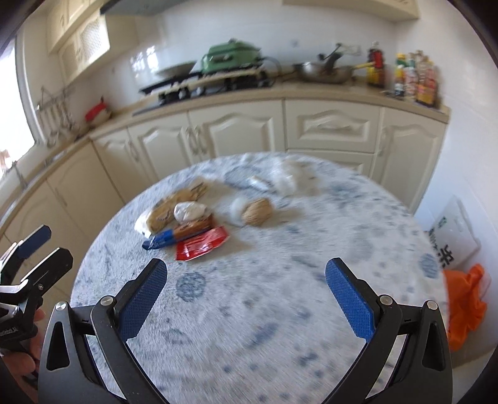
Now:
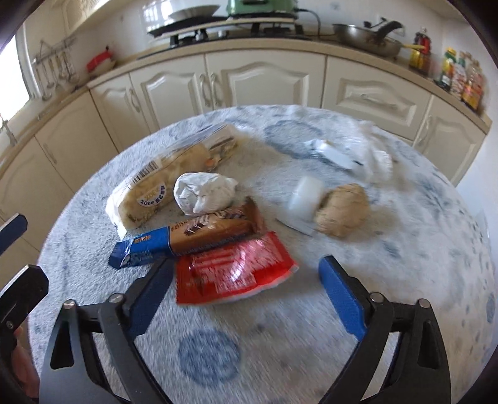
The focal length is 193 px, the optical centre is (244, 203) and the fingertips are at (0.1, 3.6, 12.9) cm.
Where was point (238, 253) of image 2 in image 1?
[205, 236]
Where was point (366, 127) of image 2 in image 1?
[291, 160]
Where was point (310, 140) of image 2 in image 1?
[249, 177]
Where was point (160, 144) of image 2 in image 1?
[163, 190]
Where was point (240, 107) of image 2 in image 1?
[211, 160]
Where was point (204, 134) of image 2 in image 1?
[188, 182]
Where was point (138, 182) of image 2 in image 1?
[155, 209]
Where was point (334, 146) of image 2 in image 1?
[260, 179]
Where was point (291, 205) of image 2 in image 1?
[231, 213]
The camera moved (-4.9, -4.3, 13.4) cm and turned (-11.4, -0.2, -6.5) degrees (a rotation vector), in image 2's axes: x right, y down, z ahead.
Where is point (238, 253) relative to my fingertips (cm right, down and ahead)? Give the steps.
Same point in image 1: (205, 236)
Lens distortion: small
Without the rotation = (205, 236) rotated by (11.4, 0.2, 6.5) degrees = (205, 193)
Shift in y = 193 - 253 = -60 px
Pixels from centre = 193 - 203 = -10 px
Depth = (focal length × move down - pixels from centre × move ahead) / shift = (193 × (-4.3) - (-10) × 13.4) / (-60) = (-829.9 - (-134)) / (-60) = -695.9 / (-60) = 11.6 cm
Right of the camera = (x - centre x) × depth / focal length = (238 - 244) × 11.6 / 193 = -0.4 cm
Down from the camera = (y - centre y) × depth / focal length = (253 - 203) × 11.6 / 193 = 3.0 cm
Offset = (right, down, depth) - fingertips = (-0.4, 3.0, 11.6) - (0.1, 3.6, 12.9) = (-0.5, -0.6, -1.3) cm
Would closing now pinch that exact spot? yes
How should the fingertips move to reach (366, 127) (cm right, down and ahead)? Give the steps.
Same point in image 1: (291, 160)
Lens distortion: too large to triangulate
Depth ≈ 17.9 cm
Right of the camera ≈ 14.3 cm
Down from the camera ≈ -8.9 cm
Offset = (right, down, depth) - fingertips = (14.3, -8.9, 17.9) - (0.1, 3.6, 12.9) = (14.2, -12.5, 5.0) cm
Would closing now pinch that exact spot? no
